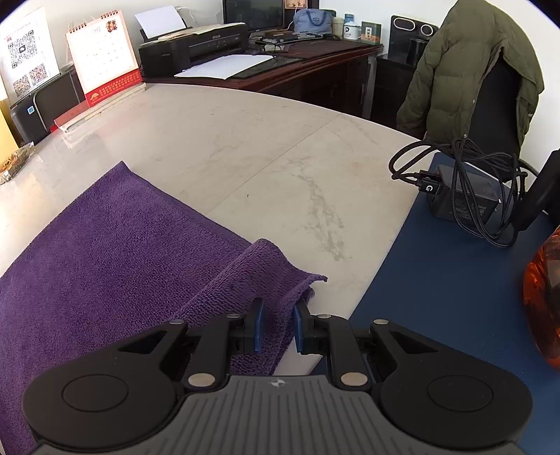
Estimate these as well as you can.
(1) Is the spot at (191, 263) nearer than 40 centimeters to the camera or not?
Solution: yes
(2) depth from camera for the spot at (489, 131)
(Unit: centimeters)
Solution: about 66 centimeters
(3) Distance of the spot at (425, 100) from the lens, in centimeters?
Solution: about 58 centimeters
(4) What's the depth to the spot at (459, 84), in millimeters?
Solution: about 450 millimeters
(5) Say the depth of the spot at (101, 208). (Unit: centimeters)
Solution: about 26 centimeters
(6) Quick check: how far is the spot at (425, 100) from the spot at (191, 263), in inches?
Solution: about 29 inches
